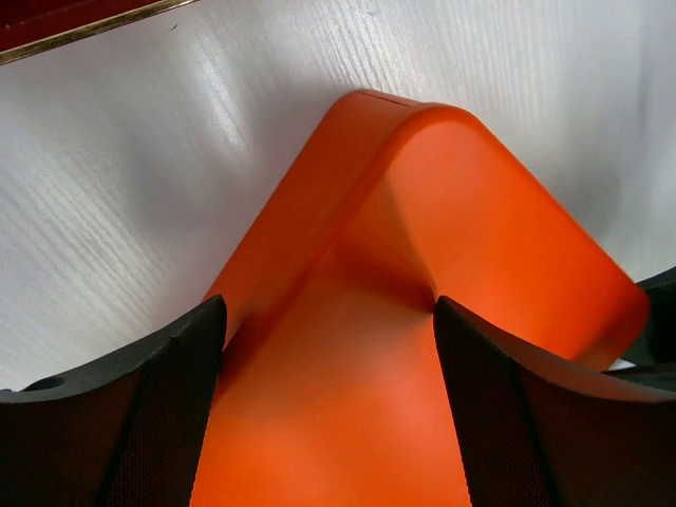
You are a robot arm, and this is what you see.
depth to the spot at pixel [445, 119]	5 in
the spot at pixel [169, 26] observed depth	5 in
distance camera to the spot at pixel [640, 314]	8 in
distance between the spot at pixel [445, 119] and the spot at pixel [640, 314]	6 in
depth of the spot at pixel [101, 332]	7 in
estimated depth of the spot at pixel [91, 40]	5 in
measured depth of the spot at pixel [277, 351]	5 in
